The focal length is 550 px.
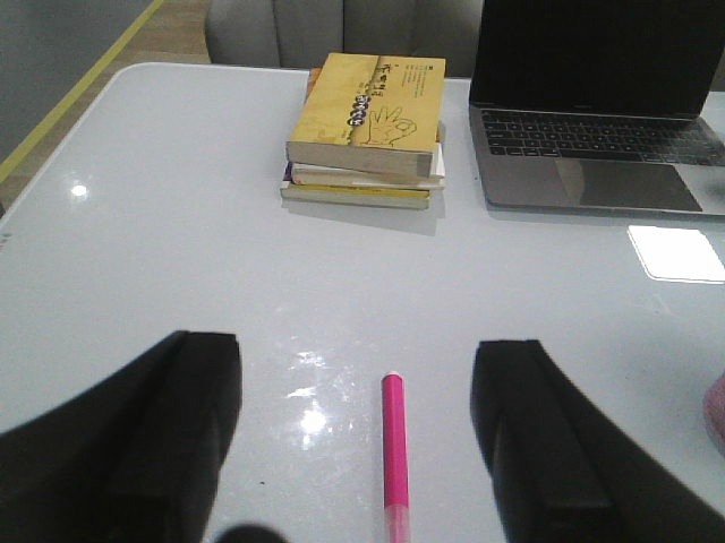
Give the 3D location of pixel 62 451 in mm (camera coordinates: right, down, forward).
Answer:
(-37, 25, 69)

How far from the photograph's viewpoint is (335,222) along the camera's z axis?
554 millimetres

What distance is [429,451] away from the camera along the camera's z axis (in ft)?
1.240

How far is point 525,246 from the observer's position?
539 mm

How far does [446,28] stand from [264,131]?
457 millimetres

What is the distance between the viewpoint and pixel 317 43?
1.028m

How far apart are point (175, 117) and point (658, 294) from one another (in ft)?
1.866

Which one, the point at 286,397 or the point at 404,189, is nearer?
the point at 286,397

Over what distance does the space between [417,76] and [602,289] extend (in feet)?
1.043

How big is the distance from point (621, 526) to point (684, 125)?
0.763m

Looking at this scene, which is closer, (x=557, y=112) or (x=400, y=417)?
(x=400, y=417)

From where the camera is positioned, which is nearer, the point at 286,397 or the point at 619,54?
the point at 286,397

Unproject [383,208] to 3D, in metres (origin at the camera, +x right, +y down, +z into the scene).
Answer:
(0.021, -0.039, 0.574)

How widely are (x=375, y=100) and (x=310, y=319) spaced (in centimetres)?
27.0

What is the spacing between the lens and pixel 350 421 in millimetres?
393

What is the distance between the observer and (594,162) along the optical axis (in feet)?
2.085

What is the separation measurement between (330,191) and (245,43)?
50.3 centimetres

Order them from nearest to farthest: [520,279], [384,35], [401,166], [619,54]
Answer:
1. [520,279]
2. [401,166]
3. [619,54]
4. [384,35]

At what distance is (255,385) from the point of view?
0.412m

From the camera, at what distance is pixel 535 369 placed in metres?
0.097

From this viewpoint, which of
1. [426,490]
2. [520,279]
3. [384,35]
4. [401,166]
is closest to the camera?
[426,490]

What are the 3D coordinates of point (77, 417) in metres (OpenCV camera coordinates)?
(-0.039, 0.023, 0.076)

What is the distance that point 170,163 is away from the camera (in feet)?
2.025
